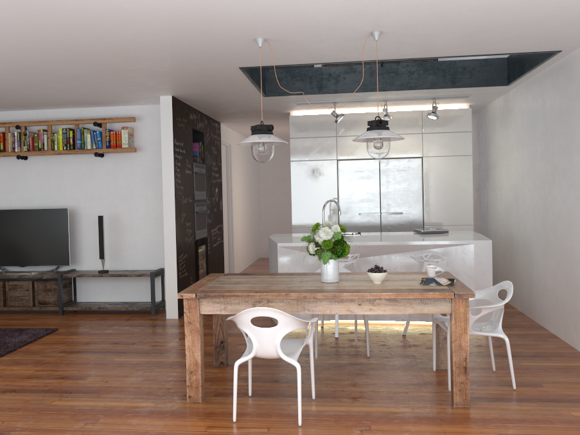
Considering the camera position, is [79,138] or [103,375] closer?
[103,375]

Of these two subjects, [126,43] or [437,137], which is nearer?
[126,43]

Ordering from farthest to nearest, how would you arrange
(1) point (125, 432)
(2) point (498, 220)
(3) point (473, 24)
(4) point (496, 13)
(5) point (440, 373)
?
1. (2) point (498, 220)
2. (5) point (440, 373)
3. (3) point (473, 24)
4. (4) point (496, 13)
5. (1) point (125, 432)

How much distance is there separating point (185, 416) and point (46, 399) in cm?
108

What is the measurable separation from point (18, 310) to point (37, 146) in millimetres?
2001

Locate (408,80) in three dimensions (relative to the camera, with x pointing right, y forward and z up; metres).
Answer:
(1.32, 6.35, 1.52)

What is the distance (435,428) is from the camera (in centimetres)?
332

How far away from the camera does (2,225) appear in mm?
6954

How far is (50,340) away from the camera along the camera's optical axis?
18.1 feet

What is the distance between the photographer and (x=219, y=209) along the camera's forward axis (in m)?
8.61

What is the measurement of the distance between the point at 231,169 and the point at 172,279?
11.7 ft

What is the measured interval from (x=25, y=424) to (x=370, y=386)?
227 cm

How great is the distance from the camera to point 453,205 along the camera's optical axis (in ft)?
24.8

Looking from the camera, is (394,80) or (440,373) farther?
(394,80)

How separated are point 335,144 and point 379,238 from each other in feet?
6.88

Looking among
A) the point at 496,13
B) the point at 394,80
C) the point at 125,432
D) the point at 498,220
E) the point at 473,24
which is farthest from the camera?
the point at 498,220

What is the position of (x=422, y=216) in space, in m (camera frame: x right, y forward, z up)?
(1.77, 7.64, 0.01)

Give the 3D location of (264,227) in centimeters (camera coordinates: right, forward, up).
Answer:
(-56, 1247, -22)

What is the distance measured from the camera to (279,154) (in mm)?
12367

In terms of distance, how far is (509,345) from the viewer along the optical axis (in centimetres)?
392

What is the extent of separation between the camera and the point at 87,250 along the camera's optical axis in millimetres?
7059

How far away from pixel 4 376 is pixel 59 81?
2.72 metres

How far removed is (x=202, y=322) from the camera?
3844mm
